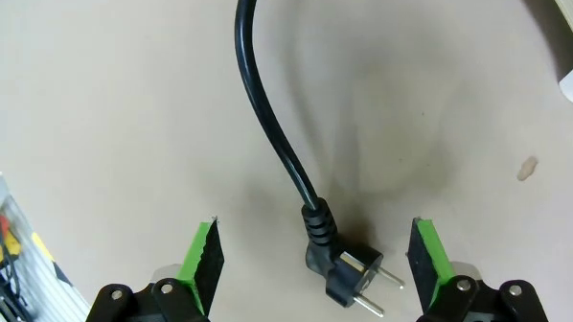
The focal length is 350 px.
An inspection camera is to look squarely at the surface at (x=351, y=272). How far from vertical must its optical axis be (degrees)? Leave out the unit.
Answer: 17
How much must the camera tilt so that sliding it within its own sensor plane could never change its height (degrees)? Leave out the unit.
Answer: 21
